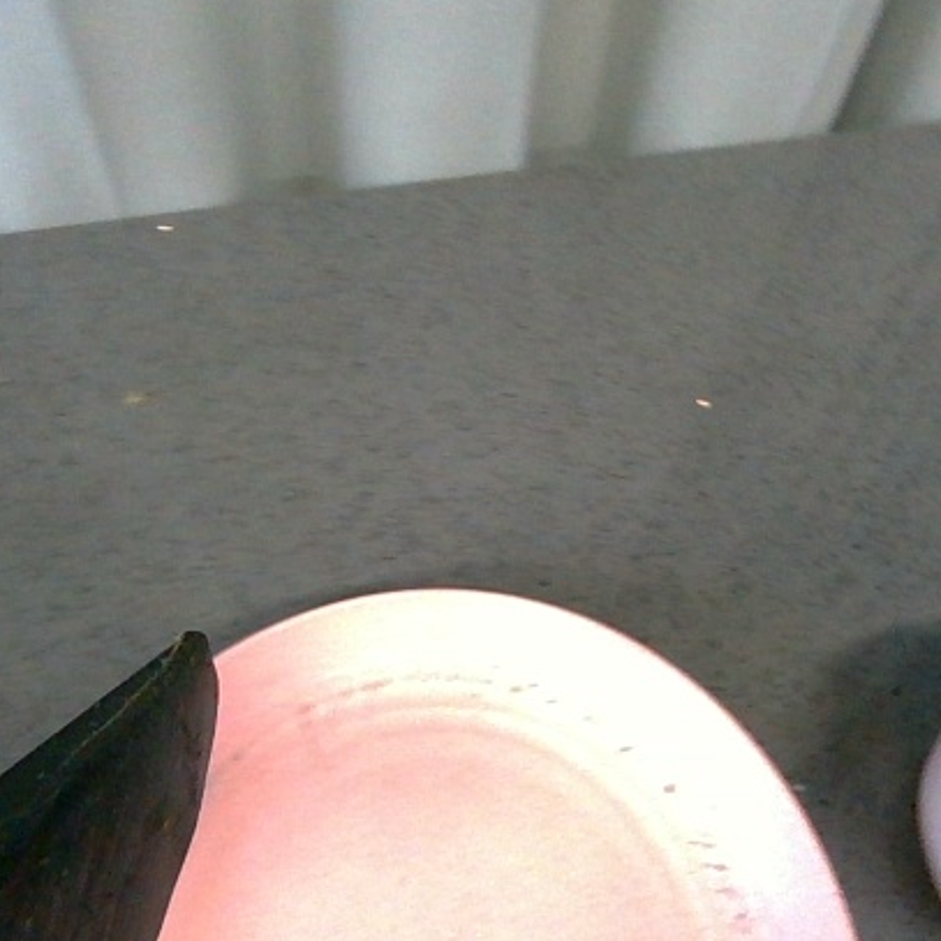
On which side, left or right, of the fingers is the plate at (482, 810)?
left
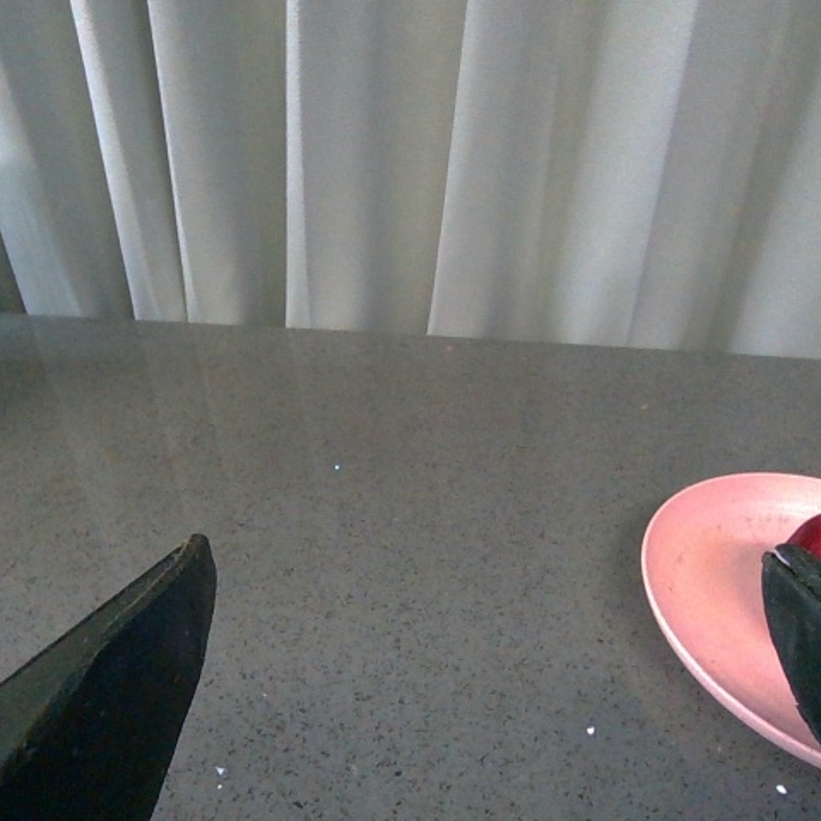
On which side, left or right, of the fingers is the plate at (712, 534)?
right
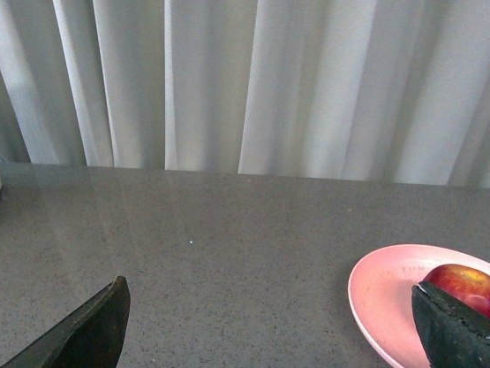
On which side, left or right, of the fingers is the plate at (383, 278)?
right
